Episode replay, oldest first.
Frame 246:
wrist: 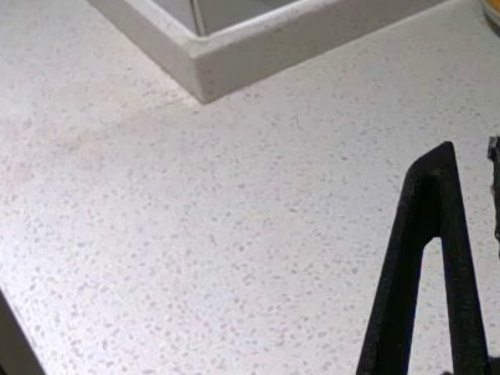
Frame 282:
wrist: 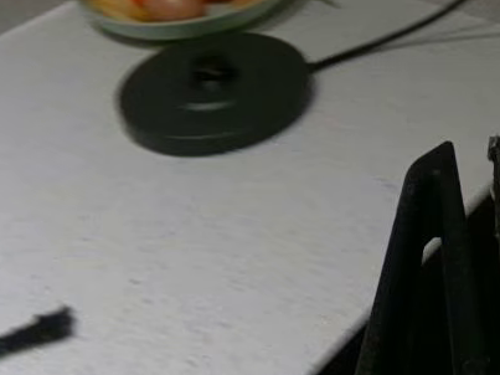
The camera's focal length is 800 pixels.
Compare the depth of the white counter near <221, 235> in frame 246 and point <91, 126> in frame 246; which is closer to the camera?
The white counter near <221, 235> in frame 246
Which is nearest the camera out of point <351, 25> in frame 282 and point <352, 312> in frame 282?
Point <352, 312> in frame 282
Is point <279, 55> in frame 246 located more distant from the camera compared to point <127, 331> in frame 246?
Yes
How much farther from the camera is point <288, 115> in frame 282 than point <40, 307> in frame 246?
8.3 centimetres
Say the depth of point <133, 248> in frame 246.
About 50.9 centimetres
